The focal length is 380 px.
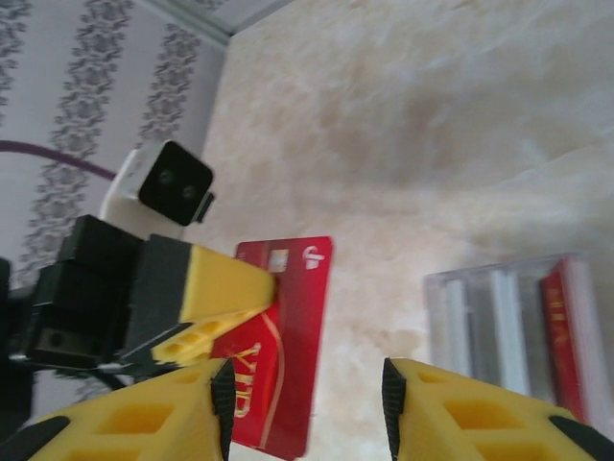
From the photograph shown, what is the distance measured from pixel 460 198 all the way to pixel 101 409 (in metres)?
0.298

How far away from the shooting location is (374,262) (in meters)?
0.364

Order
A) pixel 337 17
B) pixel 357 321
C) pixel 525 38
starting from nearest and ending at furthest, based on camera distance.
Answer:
1. pixel 525 38
2. pixel 357 321
3. pixel 337 17

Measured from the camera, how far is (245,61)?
66.7 cm

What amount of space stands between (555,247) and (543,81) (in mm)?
125

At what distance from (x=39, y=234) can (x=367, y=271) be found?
0.578m

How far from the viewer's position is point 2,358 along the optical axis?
0.221 metres

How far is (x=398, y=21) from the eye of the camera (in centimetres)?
39.8

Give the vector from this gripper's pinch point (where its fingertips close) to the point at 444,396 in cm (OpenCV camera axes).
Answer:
(2.5, -0.5, -2.3)

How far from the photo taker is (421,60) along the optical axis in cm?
36.5

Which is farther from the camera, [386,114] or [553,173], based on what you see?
[386,114]

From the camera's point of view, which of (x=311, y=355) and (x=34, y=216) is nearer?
(x=311, y=355)

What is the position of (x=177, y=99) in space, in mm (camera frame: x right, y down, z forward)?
(-260, -270, 749)

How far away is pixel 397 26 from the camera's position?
0.398m

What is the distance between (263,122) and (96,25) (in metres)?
0.362

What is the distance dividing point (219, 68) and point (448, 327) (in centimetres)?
74.3

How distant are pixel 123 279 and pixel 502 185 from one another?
10.46 inches

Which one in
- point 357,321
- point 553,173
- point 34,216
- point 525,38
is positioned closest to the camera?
point 553,173

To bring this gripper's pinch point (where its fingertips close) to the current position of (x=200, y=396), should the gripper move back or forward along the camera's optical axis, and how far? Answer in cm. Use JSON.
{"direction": "back", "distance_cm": 2.1}

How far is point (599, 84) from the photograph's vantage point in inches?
9.79

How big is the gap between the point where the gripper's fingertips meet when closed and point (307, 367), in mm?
54

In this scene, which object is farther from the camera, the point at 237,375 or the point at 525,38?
the point at 525,38

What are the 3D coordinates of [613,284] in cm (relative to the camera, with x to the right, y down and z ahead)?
(18.4, 3.0, 22.4)

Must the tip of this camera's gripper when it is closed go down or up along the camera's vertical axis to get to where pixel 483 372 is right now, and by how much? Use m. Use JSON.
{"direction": "down", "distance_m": 0.047}

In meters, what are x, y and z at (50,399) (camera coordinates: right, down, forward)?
(-0.459, 0.293, 0.666)

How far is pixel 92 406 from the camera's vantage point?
2.68 inches

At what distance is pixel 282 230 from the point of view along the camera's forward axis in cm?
48.7
